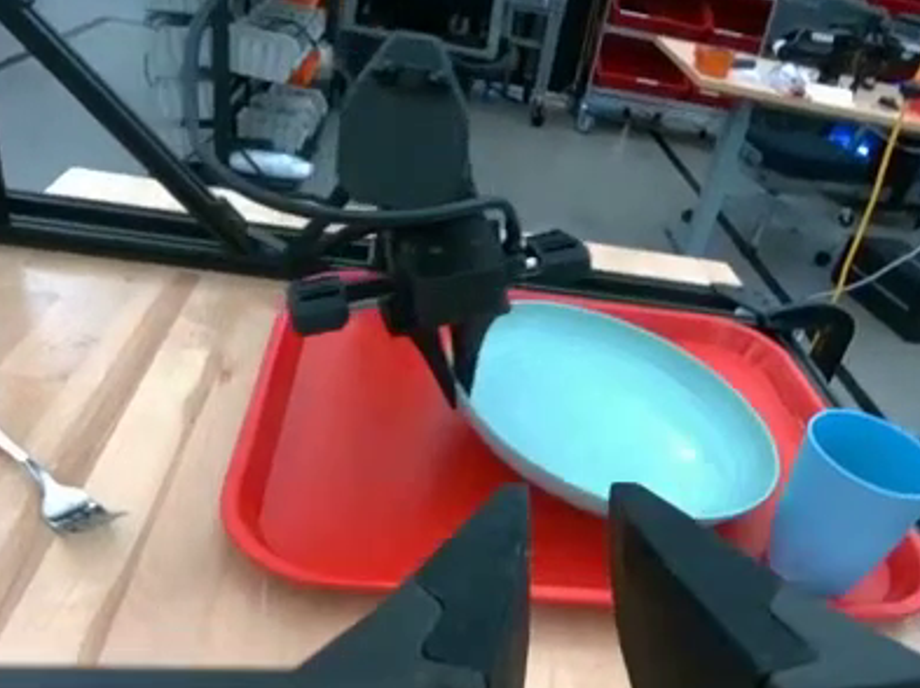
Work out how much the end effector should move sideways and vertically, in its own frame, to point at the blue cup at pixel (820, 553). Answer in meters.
0.181 m to the right; 0.191 m down
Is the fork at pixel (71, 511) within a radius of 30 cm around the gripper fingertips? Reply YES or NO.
NO
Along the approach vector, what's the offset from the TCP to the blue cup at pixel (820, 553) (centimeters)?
28.3 cm
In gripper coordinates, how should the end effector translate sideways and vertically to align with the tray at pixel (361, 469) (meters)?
0.094 m to the left; 0.166 m down
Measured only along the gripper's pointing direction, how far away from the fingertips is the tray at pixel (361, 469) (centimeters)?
34.1 cm
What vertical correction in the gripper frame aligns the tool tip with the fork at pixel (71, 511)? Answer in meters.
0.154 m down
